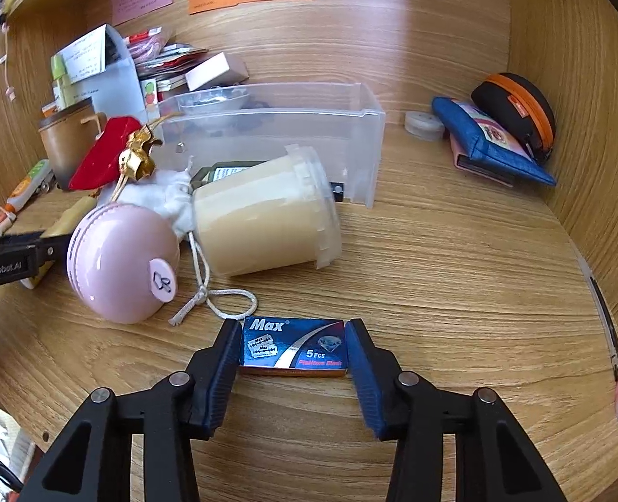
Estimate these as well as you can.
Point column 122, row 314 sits 103 mm from the camera.
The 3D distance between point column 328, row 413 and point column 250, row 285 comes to 83 mm.
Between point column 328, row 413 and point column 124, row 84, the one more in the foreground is point column 328, row 413.
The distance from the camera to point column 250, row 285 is 152 mm.
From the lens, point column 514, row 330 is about 126 mm away.
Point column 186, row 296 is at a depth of 145 mm.
